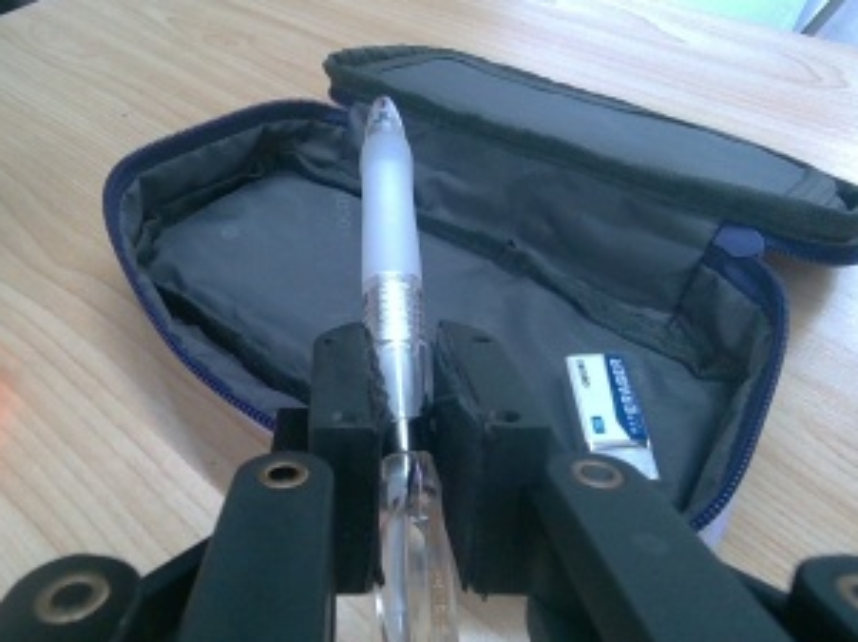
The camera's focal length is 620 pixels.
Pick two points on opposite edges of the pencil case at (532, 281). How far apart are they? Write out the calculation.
Actual size ~ 21.3 cm
Opposite edges: (108, 176), (786, 344)
Size in the image = sqrt((786 - 108)**2 + (344 - 176)**2) = 699 px
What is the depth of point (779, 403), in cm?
19.7
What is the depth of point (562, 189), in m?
0.224
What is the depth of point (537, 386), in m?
0.197
